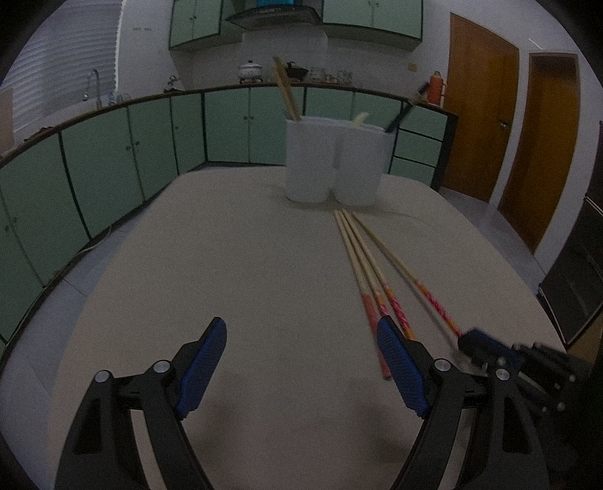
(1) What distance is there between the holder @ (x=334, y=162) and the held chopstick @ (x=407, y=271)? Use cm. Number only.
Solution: 17.6
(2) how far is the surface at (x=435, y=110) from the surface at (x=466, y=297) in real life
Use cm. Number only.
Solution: 171.6
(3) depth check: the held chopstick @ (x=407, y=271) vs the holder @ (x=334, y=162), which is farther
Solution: holder
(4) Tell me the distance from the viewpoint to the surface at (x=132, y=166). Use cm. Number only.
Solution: 108.6
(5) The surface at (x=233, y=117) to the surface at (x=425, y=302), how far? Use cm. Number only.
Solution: 201.4
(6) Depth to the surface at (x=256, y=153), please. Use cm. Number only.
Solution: 182.4
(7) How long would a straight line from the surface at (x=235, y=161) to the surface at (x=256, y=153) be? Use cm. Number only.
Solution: 22.4
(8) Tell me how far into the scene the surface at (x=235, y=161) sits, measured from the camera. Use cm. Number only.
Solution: 190.6
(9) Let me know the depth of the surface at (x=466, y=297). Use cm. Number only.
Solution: 20.6
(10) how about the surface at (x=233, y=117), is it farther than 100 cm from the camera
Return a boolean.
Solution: true
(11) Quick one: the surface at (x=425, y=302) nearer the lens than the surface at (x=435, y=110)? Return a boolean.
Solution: true
